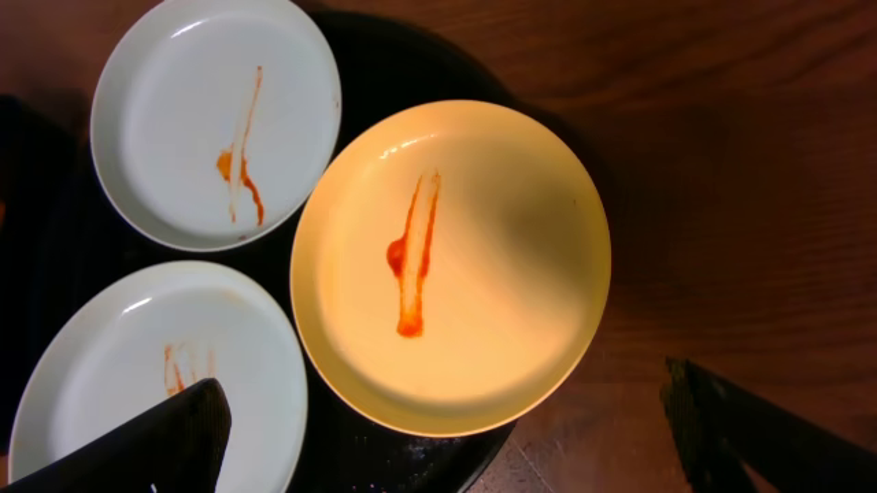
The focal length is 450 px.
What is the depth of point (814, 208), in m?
0.242
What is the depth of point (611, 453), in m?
0.236
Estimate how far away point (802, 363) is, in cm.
22.8
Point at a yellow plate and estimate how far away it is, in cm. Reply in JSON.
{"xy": [458, 166], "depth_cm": 26.7}
